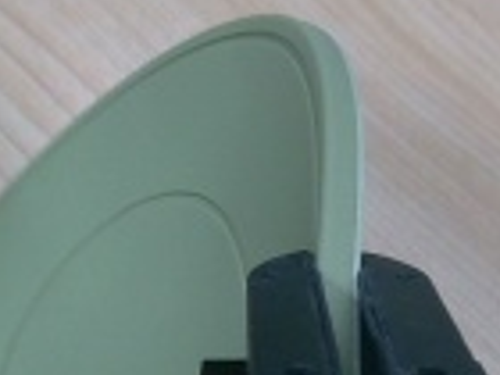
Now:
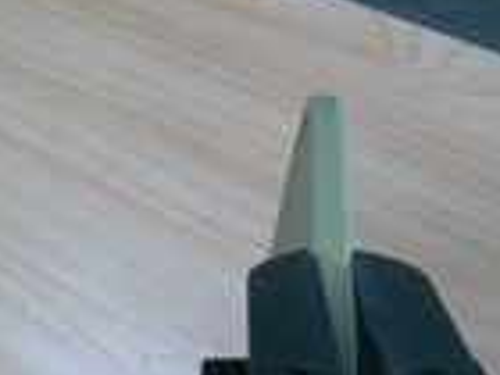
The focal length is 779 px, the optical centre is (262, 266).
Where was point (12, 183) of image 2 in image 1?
out of view
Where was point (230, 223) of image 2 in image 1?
out of view
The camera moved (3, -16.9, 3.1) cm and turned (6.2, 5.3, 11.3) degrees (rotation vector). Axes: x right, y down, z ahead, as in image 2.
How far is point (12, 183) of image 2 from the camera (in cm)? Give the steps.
In image 1: out of view, so can't triangulate
Depth ~ 32.5 cm
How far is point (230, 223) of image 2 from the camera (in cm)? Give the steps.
In image 1: out of view, so can't triangulate
Depth ~ 30.0 cm
